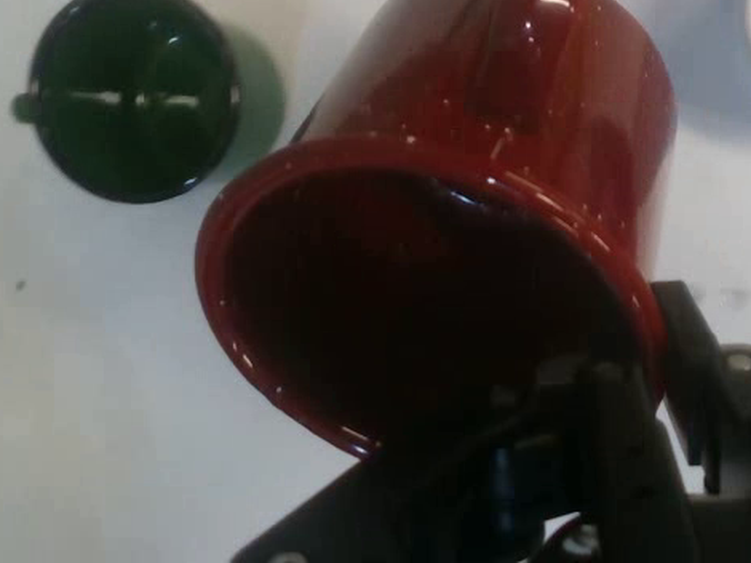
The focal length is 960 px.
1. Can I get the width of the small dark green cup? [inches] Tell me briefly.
3.4 in wide.
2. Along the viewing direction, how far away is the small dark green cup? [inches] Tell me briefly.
Approximately 17.1 in.
